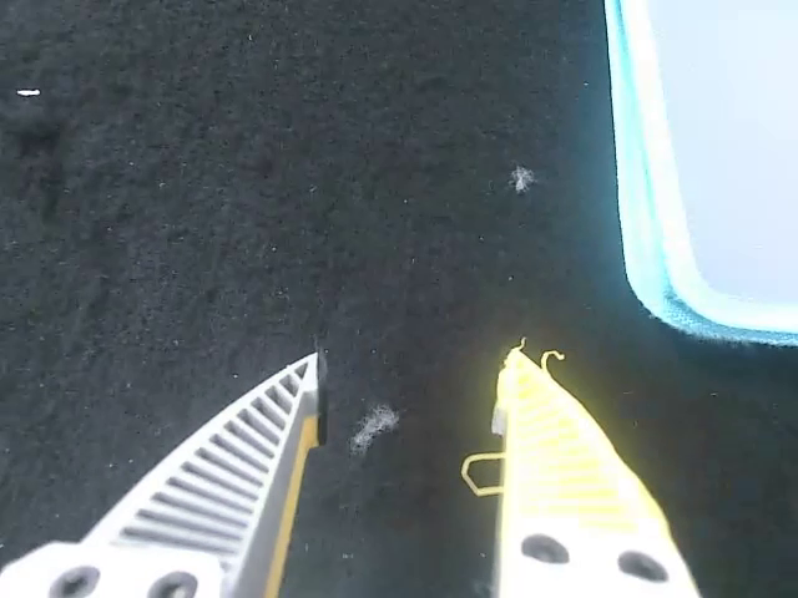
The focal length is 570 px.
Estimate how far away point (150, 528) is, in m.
0.081
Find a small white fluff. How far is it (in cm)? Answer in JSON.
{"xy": [383, 420], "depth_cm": 19.1}
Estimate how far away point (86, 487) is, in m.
0.177
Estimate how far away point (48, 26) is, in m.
0.250
